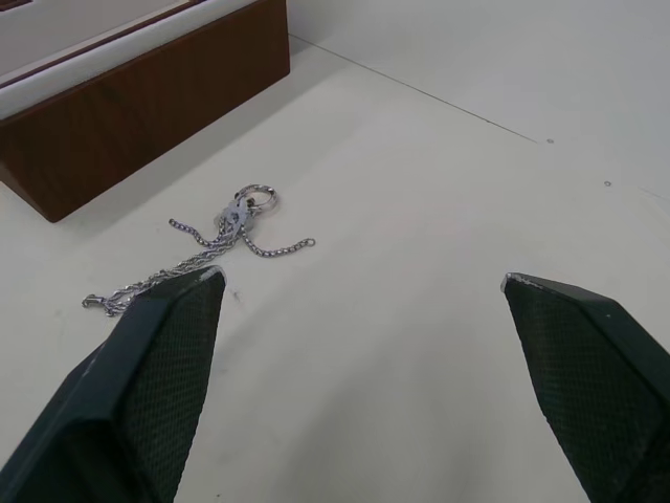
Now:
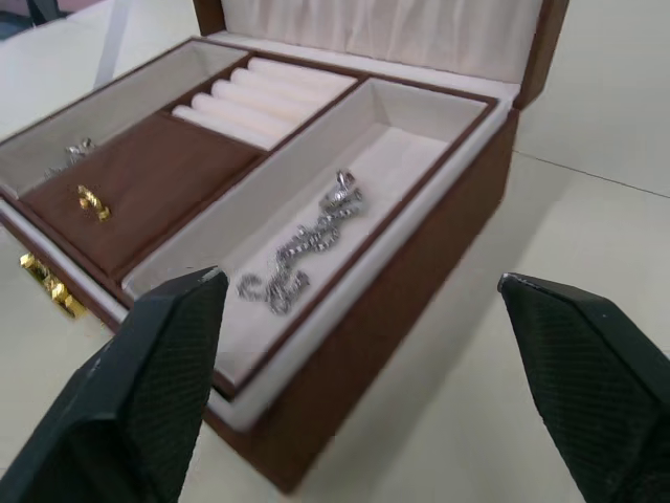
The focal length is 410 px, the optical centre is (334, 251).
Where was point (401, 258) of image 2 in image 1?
[141, 57]
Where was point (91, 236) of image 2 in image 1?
out of view
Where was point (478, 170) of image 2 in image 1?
[236, 23]
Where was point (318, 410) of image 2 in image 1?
[63, 151]
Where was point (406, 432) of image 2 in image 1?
[149, 198]
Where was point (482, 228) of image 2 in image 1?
[263, 90]
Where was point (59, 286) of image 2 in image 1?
out of view
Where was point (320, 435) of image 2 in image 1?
[73, 182]
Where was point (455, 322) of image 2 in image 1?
[215, 141]
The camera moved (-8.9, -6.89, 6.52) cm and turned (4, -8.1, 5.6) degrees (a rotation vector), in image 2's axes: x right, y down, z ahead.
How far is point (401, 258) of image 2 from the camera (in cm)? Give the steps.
In image 1: (141, 57)
Lens distortion: small
Corrected for the turn = (141, 57) rotated by (-4, 8.1, -5.6) degrees = (197, 116)
Shift in x = 197 - 401 = -204 px
Pixels from centre = 197 - 334 = -137 px
Depth = (focal length · move right - pixels from centre · move ahead) / shift = (410 · (-8.9) - (-137) · 6.52) / (-204) = (-3649 - (-893.24)) / (-204) = -2755.76 / (-204) = 13.5 cm
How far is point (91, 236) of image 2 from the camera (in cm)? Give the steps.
In image 1: out of view, so can't triangulate
Depth ≈ 15.1 cm
